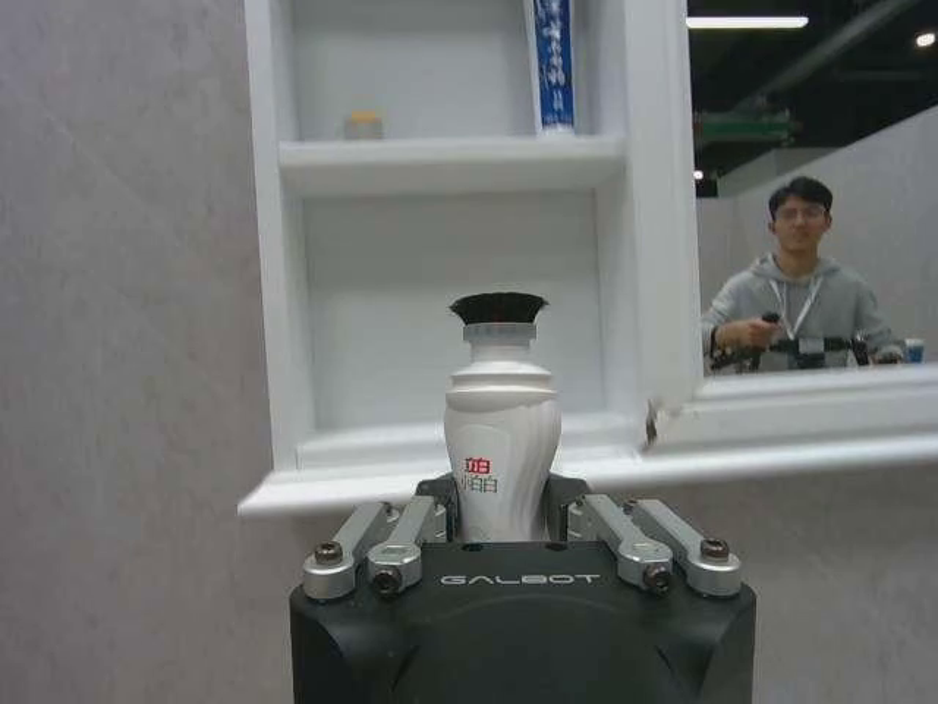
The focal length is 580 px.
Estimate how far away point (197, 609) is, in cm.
52.2
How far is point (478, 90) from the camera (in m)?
0.51
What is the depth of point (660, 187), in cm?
43.1
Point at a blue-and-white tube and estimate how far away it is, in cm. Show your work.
Location: (548, 99)
Edges: (530, 67), (571, 67)
Span in the image = 571 - 530 = 41 px
Physical span: about 3.4 cm
Depth = focal length * physical span / span in the image = 580 * 3.4 / 41 = 48.1 cm
